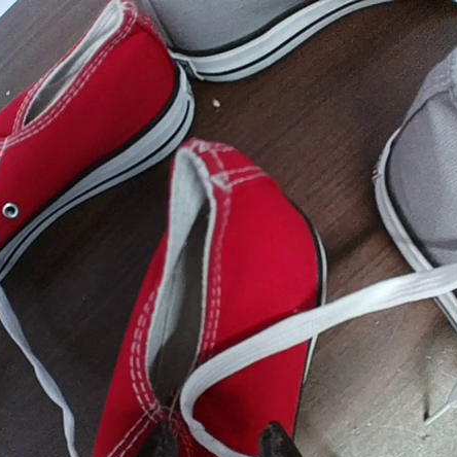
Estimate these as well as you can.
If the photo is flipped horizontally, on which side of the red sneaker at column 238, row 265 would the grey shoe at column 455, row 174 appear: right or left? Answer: Left
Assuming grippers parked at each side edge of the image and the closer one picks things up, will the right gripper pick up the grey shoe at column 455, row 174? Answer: Yes
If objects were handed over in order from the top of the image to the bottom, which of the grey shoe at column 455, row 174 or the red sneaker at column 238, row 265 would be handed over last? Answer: The red sneaker
